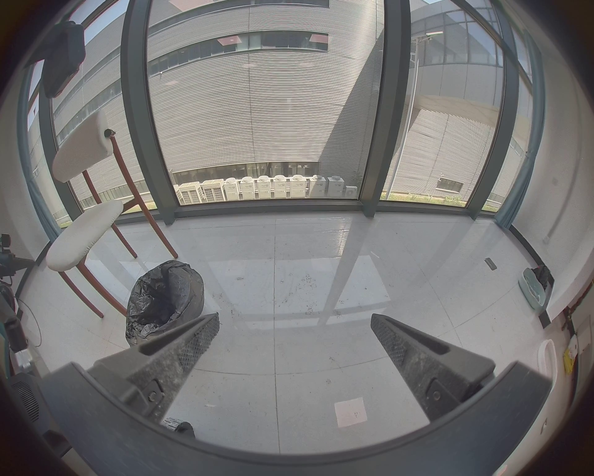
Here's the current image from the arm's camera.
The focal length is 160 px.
Between the surface at [362, 338] and the surface at [399, 183], the more distant from the lens is the surface at [399, 183].
The distance from the camera to the surface at [191, 174] is 36.5 inches.
The distance of the surface at [422, 224] from the surface at [362, 338] is about 40.0 inches.
The depth of the surface at [348, 333] is 20.5 inches.
The surface at [422, 224] sits 40.2 inches from the camera.
The surface at [190, 133] has a depth from the camera of 29.7 inches.
The scene depth at the surface at [268, 167] is 37.8 inches.
